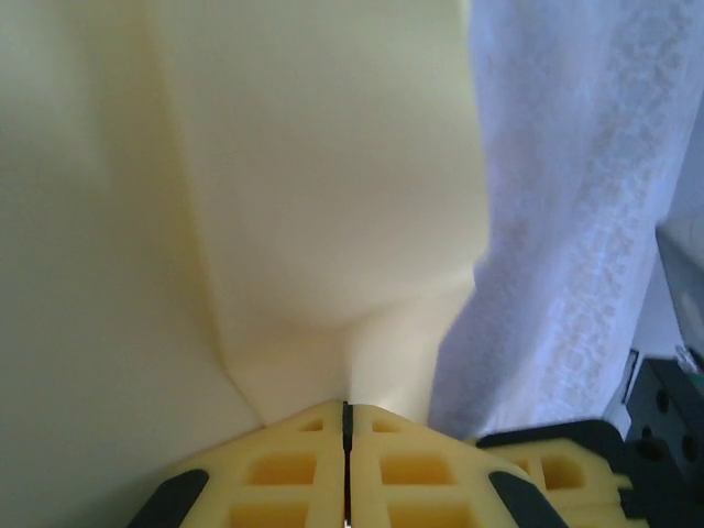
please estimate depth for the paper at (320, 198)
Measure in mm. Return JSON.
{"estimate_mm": 77}
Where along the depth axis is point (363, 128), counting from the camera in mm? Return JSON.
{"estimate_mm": 80}
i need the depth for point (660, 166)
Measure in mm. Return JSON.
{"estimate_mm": 325}
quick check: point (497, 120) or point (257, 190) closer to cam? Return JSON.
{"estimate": "point (257, 190)"}
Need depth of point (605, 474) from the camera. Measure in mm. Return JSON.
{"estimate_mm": 109}
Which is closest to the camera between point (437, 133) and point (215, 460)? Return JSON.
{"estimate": "point (215, 460)"}
